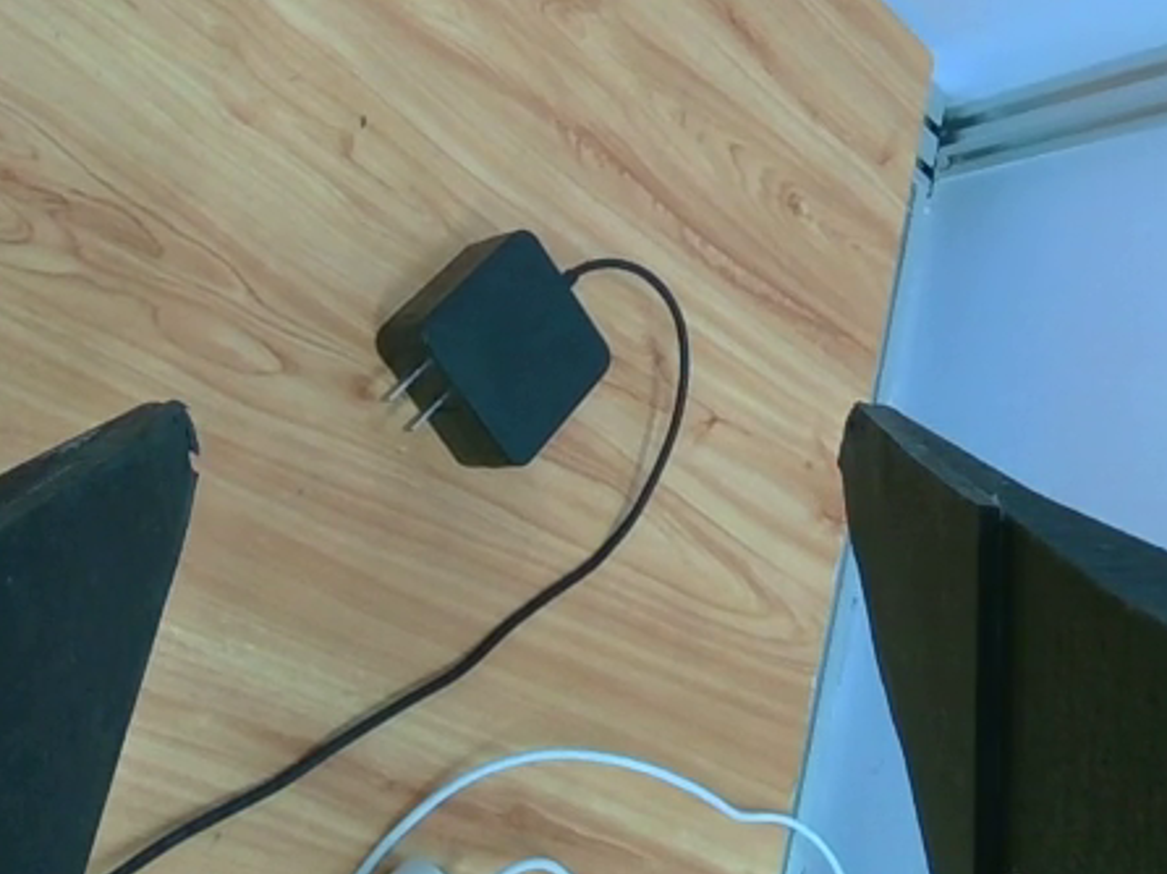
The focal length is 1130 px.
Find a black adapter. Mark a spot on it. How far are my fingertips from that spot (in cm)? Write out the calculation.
Where the fingertips would meet: pixel (512, 431), depth: about 14.9 cm
Black adapter: pixel (495, 354), depth: about 37.6 cm
Ahead = object depth - fingertip depth = 37.6 - 14.9 = 22.7 cm
Right of the fingertips: about -1.5 cm
Down from the fingertips: about 0.4 cm
Total distance = sqrt(ahead^2 + right^2 + down^2) = sqrt(22.7^2 + (-1.5)^2 + 0.4^2) = 22.8 cm
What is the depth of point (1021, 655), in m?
0.09
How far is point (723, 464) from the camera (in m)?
0.49
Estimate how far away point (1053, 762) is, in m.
0.09
